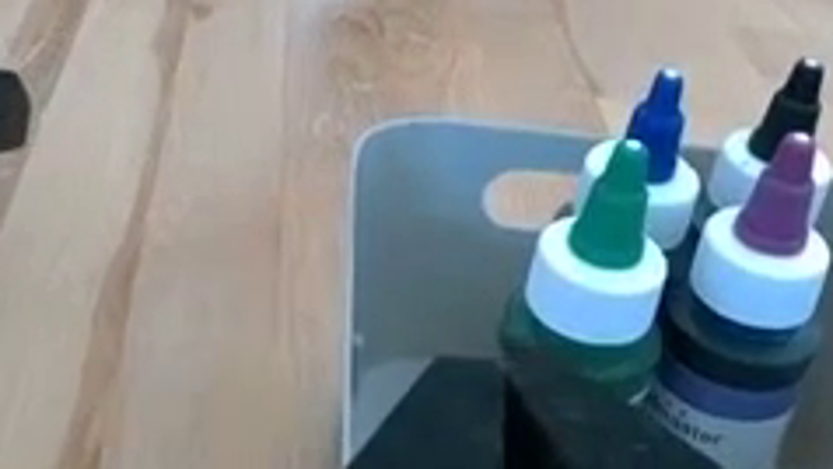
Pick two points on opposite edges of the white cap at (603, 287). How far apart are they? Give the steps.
Real size ≈ 2.8 cm
Opposite edges: (528, 269), (661, 302)
Size in pixels = √((661 - 528)² + (302 - 269)²) = 137 px
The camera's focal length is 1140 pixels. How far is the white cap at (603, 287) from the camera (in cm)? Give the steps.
Distance from the camera = focal length × real size / size in pixels = 1140 × 2.8 / 137 = 23.3 cm
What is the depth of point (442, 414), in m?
0.09
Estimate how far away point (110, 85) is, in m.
0.47
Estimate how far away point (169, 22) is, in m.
0.53
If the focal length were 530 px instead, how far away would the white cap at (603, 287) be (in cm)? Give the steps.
Distance from the camera = focal length × real size / size in pixels = 530 × 2.8 / 137 = 10.8 cm
